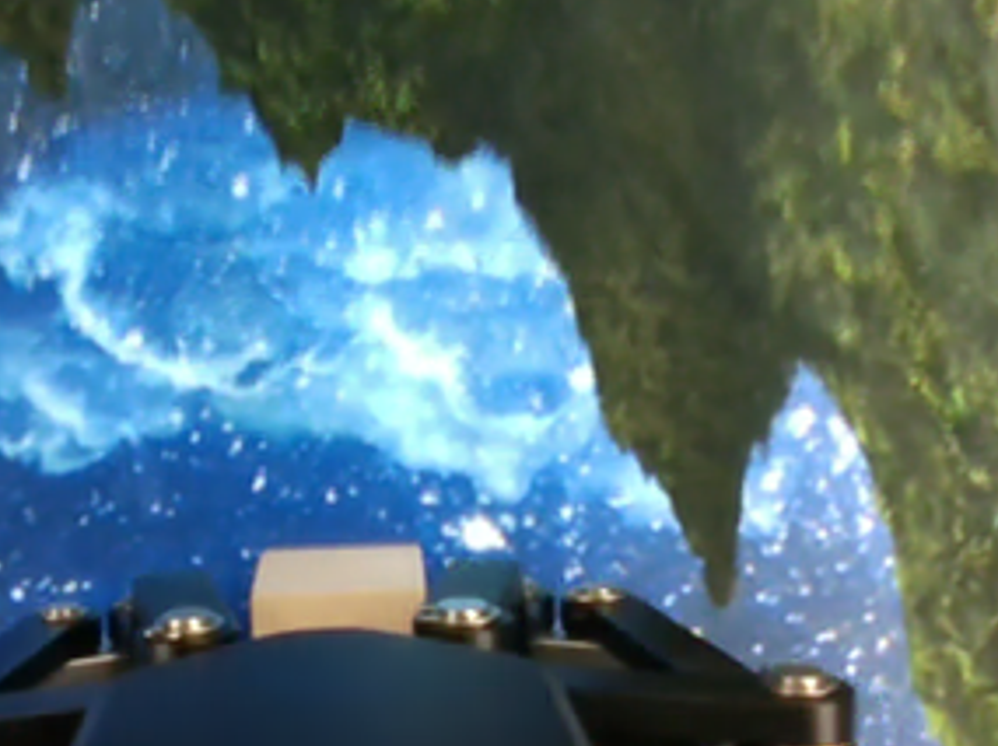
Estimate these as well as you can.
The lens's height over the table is 11.4 in.
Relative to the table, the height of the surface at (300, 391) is 0.0 in.
